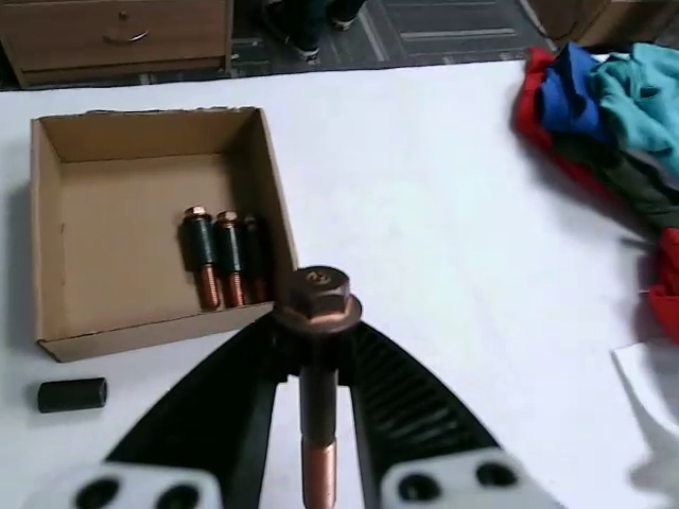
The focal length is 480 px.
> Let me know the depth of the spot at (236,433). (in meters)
0.087 m
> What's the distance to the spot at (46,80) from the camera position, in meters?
1.241 m
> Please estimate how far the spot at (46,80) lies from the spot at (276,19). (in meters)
0.782 m
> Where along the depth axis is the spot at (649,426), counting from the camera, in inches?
14.8 in
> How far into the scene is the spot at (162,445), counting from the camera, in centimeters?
8.4 cm
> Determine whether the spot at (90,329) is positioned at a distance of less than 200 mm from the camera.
no
